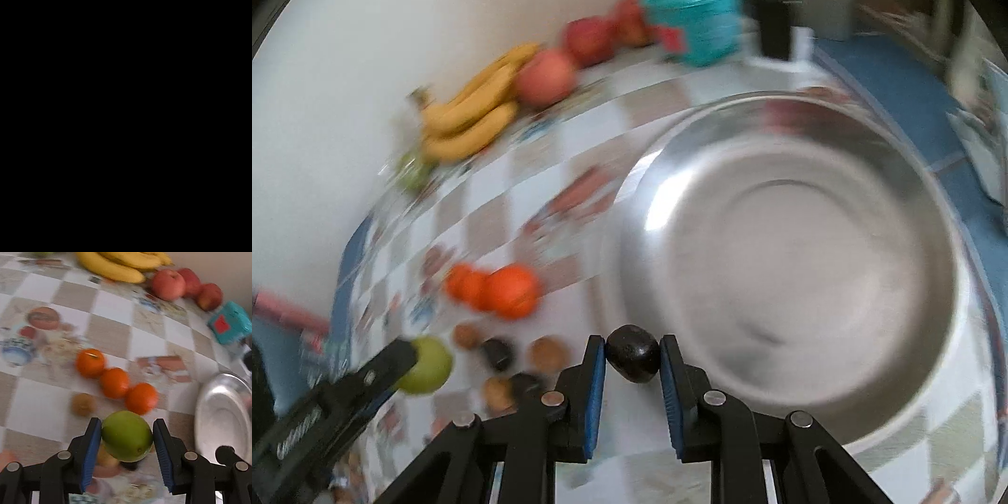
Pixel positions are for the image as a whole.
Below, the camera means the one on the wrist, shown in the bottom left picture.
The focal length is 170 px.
Question: For a two-finger grasp, how wide is the brown fruit @ x=82, y=404? Give it in cm. Tell me briefly.
Answer: In reality, the brown fruit @ x=82, y=404 is 2.8 cm wide.

Question: If you measured from the camera, would the brown fruit @ x=82, y=404 or the teal box @ x=229, y=326 be closer? Answer in a sentence.
Answer: Comparing how far the brown fruit @ x=82, y=404 and the teal box @ x=229, y=326 are from the camera, the nearer is the brown fruit.

Question: which is deeper the silver bowl @ x=226, y=421 or the green apple @ x=127, y=438
Answer in a sentence.
Answer: Of the pair the silver bowl @ x=226, y=421 and the green apple @ x=127, y=438, the one farther out is the silver bowl.

